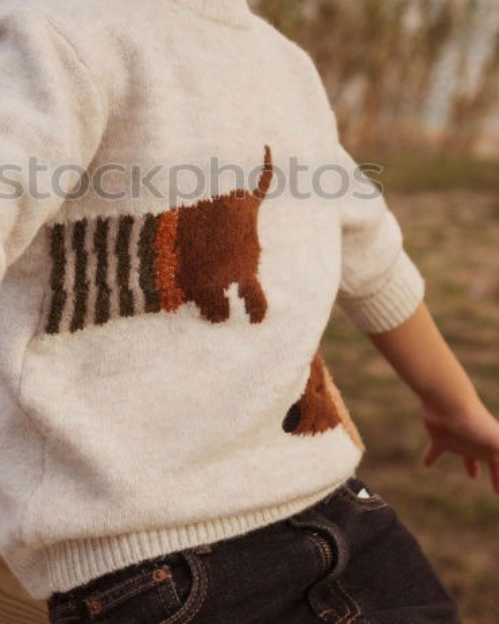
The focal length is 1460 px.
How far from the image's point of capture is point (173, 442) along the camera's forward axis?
1.13 meters

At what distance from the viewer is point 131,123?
1.15 metres

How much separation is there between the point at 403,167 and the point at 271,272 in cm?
593

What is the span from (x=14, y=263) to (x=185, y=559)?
10.5 inches

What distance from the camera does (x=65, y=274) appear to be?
1136 mm

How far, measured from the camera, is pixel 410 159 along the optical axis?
725 cm

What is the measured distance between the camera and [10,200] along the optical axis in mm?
1025

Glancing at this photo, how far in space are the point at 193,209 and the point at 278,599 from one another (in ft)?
1.02

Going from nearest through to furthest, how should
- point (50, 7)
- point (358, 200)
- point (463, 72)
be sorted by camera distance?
point (50, 7)
point (358, 200)
point (463, 72)

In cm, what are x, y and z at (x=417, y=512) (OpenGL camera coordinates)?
(41, -49, -371)

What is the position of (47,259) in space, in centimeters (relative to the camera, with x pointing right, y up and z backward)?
(-16, 4, -115)

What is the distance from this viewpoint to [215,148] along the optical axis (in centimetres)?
119

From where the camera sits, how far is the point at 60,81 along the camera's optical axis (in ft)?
3.58

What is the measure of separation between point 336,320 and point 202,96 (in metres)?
4.09

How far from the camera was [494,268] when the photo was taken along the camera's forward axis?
5.53 m

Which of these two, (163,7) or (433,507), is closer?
(163,7)

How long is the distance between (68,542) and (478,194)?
18.6ft

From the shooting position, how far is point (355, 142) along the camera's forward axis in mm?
7387

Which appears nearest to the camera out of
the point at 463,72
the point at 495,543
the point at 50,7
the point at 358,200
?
the point at 50,7

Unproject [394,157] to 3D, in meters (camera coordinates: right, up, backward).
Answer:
(0.73, 0.78, -7.32)

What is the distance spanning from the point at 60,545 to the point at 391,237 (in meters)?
0.49

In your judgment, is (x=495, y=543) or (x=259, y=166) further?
(x=495, y=543)
